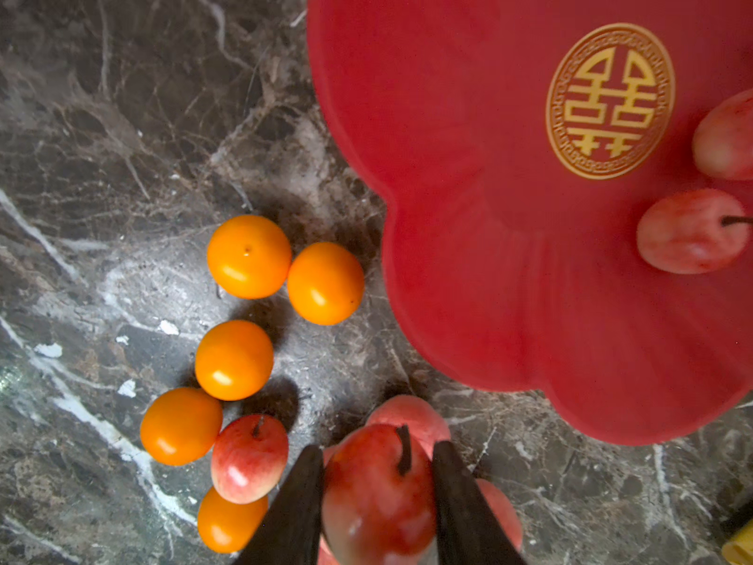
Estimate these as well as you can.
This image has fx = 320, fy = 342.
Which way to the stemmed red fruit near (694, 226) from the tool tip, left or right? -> Right
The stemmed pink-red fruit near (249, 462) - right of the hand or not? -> No
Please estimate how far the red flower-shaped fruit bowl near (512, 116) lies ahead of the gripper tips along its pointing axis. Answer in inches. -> ~3.8 inches
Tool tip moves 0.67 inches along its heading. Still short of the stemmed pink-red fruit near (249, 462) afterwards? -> Yes
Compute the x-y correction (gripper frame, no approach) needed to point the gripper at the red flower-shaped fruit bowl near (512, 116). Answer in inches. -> 2.3 inches to the right / 3.4 inches up
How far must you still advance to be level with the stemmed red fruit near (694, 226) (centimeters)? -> ~6.4 centimeters
